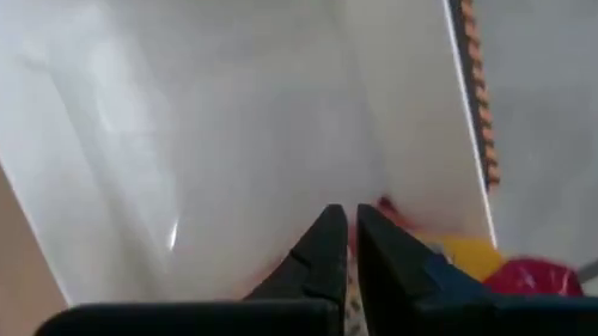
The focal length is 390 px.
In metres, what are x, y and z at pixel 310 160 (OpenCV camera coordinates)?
(0.006, -0.004, 0.191)

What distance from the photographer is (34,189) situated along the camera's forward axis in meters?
0.17

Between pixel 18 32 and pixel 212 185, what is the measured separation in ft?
0.32

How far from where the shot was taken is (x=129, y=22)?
16.5 cm

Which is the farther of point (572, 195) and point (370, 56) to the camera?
point (572, 195)

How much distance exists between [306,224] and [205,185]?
0.175 feet

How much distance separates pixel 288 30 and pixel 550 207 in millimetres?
1412

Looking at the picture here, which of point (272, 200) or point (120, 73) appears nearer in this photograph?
point (120, 73)

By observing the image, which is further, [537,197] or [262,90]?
[537,197]

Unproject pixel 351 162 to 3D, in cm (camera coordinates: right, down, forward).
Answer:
(2.7, -0.3, 19.6)

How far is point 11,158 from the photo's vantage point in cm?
16.4

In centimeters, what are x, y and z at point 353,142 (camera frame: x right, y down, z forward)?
(2.8, -1.3, 19.5)

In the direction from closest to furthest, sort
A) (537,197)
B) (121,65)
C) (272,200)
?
(121,65)
(272,200)
(537,197)

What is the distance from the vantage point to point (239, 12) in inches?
6.79

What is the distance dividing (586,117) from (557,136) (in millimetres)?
142

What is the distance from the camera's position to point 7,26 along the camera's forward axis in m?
0.16

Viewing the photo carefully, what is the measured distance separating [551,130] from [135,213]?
1.38m

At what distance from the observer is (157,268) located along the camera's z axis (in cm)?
18.4

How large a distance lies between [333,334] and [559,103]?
1452 mm

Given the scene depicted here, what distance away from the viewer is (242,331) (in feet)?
0.12

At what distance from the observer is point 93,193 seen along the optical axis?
6.82 inches

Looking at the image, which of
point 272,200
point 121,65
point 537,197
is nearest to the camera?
point 121,65

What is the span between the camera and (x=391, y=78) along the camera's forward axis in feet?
0.57
